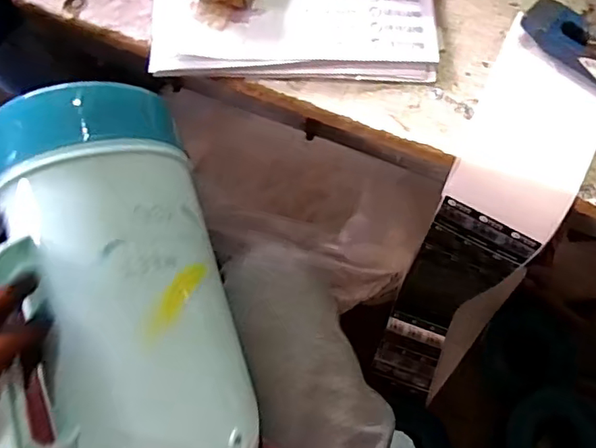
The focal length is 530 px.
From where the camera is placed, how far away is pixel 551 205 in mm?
445

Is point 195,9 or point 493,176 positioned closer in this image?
point 493,176

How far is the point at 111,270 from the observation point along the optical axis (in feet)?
1.307

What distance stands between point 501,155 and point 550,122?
0.060 metres

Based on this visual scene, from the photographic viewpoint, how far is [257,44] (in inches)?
19.66

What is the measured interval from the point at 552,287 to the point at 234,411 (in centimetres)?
77.2

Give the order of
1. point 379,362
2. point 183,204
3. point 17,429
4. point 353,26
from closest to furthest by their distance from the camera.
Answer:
point 17,429, point 183,204, point 353,26, point 379,362

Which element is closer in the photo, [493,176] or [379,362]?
[493,176]

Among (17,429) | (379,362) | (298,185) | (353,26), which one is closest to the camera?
(17,429)

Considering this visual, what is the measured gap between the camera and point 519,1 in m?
0.529

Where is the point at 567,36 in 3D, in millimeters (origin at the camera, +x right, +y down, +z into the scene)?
(257, -177, 482)

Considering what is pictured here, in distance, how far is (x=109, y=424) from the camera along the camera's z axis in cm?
38.0

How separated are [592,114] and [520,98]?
67mm

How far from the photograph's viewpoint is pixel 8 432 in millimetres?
360

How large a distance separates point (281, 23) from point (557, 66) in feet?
0.875

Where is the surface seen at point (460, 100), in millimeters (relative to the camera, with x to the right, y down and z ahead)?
(153, -114, 483)

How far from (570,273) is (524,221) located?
22.75 inches

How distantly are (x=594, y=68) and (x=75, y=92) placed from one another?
0.452 m

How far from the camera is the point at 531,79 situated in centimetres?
48.7

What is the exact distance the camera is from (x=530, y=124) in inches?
18.36

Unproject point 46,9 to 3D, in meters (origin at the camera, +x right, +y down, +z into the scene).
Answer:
(-0.236, -0.206, 0.553)

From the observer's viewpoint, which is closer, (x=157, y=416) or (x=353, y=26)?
(x=157, y=416)

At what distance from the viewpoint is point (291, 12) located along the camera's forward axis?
51.3cm
